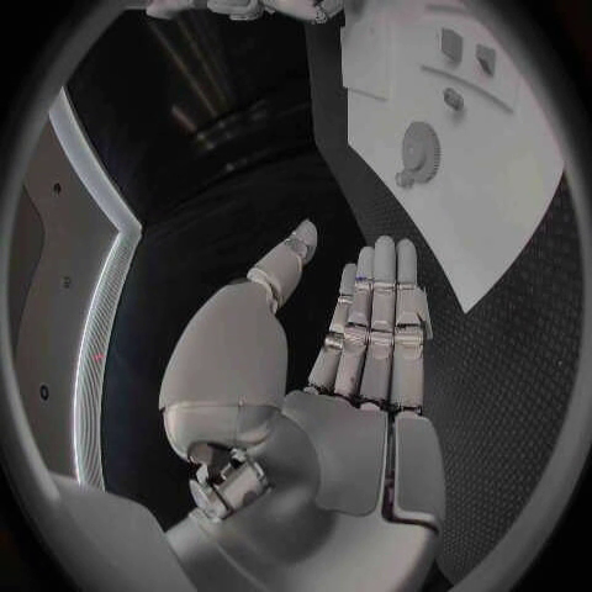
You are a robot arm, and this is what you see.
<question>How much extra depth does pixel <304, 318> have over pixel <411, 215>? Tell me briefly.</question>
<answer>Looks like 400 mm.</answer>
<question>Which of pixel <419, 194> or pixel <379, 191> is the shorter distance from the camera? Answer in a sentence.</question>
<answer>Pretty sure it's pixel <419, 194>.</answer>
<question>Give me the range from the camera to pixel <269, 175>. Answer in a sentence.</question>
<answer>The camera is 1114 mm from pixel <269, 175>.</answer>
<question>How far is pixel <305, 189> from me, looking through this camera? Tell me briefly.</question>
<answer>Around 1003 mm.</answer>
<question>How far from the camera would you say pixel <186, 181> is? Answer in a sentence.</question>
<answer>I'd say 1039 mm.</answer>
